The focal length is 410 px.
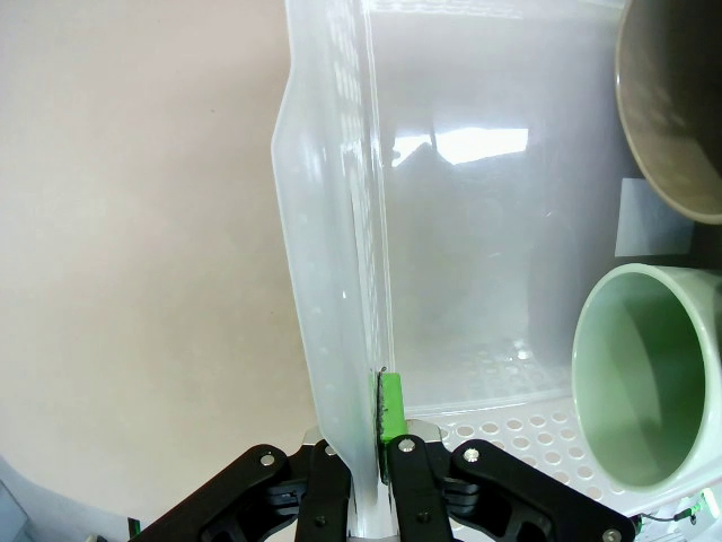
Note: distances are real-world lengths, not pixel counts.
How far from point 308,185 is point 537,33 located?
0.155 m

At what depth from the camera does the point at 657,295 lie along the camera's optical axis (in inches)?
6.42

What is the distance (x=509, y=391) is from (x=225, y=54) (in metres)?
0.224

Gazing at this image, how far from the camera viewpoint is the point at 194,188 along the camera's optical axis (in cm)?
17.2

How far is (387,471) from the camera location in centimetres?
9.9

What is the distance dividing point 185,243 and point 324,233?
0.129 metres

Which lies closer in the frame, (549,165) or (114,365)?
(549,165)

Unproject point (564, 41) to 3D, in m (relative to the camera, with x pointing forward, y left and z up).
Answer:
(0.154, -0.096, 0.112)

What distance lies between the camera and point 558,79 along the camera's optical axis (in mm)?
162

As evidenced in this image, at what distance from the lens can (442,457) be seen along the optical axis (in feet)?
0.325

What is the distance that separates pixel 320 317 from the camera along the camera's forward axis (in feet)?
0.273

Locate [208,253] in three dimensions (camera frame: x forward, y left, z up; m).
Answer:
(0.184, 0.072, 0.011)

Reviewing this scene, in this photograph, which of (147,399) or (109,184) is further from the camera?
(147,399)

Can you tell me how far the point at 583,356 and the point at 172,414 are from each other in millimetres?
240

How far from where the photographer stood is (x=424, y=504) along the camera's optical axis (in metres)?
0.080

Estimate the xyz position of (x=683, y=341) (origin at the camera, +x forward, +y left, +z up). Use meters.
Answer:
(0.176, -0.180, -0.036)

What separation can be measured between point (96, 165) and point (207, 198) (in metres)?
0.067

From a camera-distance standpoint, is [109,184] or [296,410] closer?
[109,184]

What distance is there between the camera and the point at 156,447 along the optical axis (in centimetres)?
24.6

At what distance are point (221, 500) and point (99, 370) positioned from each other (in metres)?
0.197

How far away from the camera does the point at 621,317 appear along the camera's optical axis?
6.72 inches
